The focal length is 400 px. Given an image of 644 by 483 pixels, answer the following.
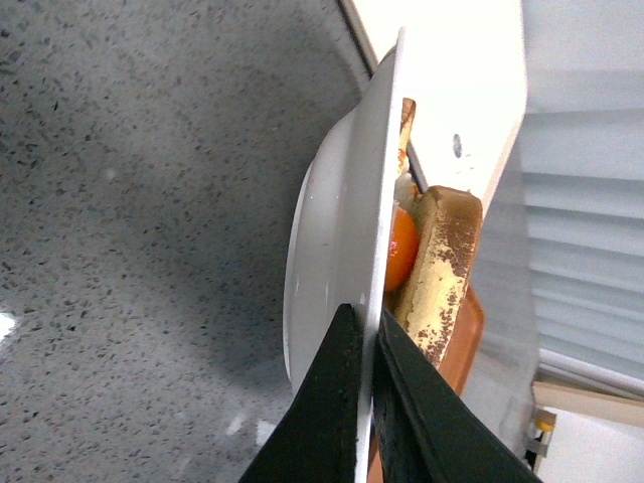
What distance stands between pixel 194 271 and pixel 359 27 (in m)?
0.174

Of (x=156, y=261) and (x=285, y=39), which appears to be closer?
(x=156, y=261)

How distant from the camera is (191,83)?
16.6 centimetres

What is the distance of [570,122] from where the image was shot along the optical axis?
1.814 feet

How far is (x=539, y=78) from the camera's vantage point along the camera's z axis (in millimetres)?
507

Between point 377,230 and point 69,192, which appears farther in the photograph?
point 69,192

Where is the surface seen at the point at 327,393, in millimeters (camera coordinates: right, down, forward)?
(1, 25, 69)

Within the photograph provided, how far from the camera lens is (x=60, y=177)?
135 millimetres

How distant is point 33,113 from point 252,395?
0.561ft

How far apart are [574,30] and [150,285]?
0.511 m

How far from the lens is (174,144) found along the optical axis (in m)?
0.164

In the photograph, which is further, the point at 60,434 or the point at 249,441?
the point at 249,441

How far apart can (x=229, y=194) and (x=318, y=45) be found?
0.101 m

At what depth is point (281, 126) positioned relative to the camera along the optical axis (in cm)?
20.8

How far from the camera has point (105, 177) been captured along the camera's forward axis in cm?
14.6

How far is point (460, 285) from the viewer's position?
0.151 metres

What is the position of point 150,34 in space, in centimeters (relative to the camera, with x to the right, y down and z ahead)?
(-6.4, -8.0, 15.0)
